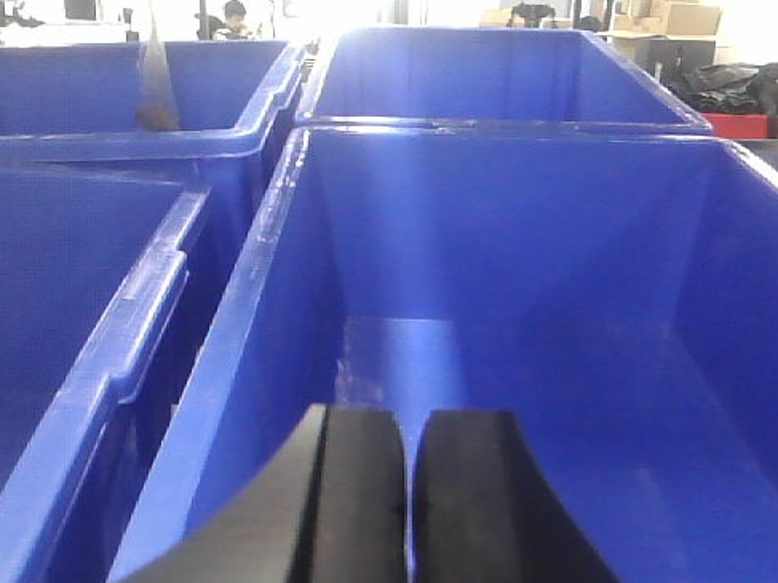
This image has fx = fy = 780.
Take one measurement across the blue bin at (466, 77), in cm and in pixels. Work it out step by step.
True size ≈ 34.0 cm
Endpoints: (313, 73), (656, 84)
Size in the image = √((656 − 313)² + (84 − 73)²) = 343 px
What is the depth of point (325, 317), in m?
0.651
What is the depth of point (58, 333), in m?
0.560
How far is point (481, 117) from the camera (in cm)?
105.2
